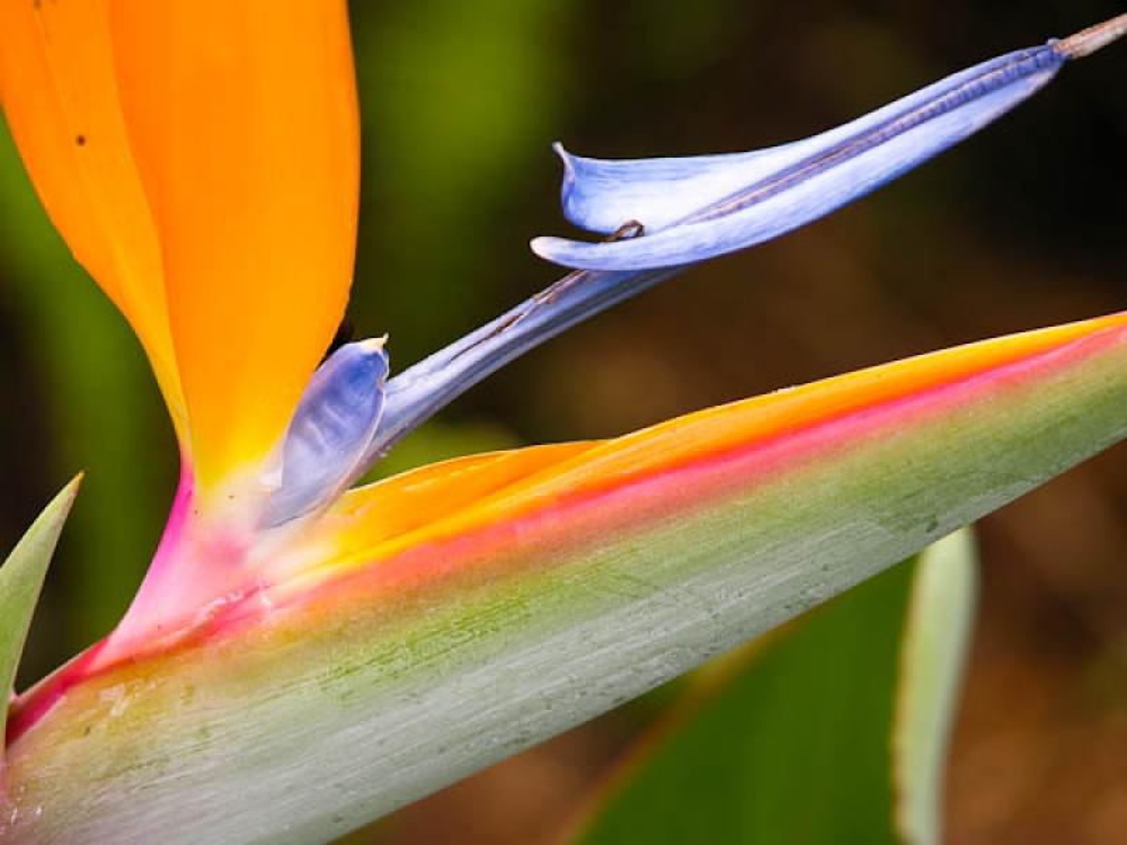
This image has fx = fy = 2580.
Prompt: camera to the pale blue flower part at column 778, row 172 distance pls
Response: About 0.218 m.

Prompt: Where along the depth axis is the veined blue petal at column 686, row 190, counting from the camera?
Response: About 0.221 m.

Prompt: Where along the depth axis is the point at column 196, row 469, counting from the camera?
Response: About 0.224 m.

